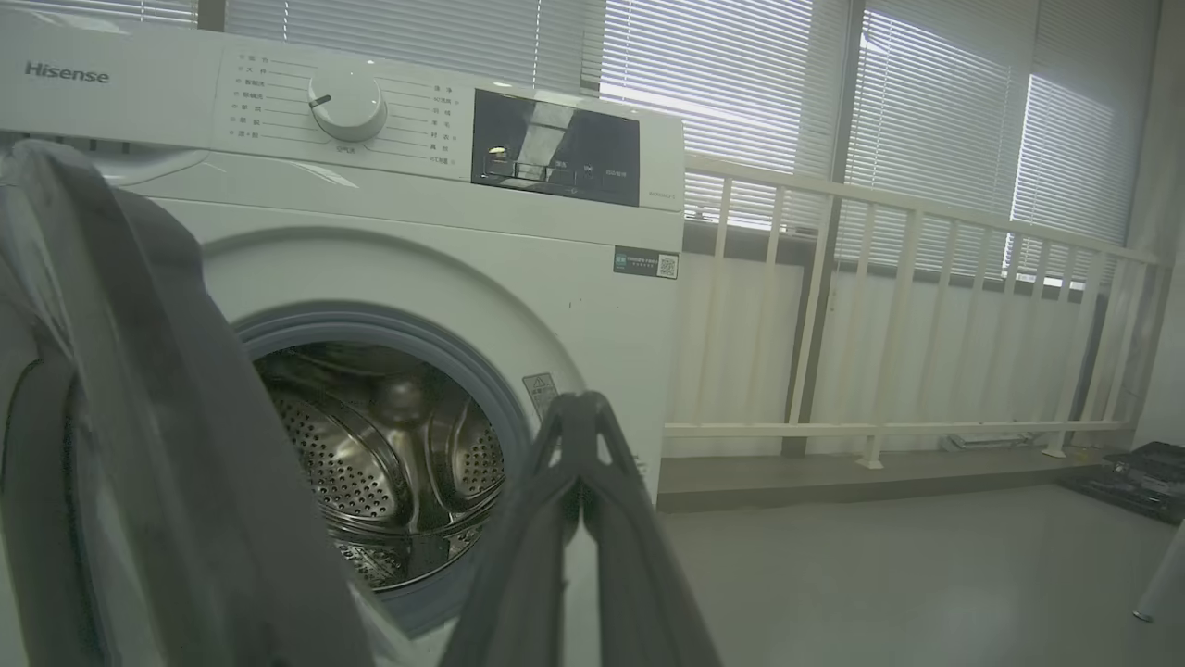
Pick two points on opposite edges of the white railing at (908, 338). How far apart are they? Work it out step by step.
Real span ≈ 73.5 cm
Endpoints: (894, 434), (929, 200)
Span in pixels = √((929 - 894)² + (434 - 200)²) = 237 px
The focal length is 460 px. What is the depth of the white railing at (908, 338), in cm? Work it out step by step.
Distance from the camera = focal length × real span / span in pixels = 460 × 73.5 / 237 = 142.7 cm
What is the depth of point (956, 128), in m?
1.527
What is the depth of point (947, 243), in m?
1.419
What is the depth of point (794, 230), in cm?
133.9
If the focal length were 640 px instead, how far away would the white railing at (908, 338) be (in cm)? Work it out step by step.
Distance from the camera = focal length × real span / span in pixels = 640 × 73.5 / 237 = 198.5 cm
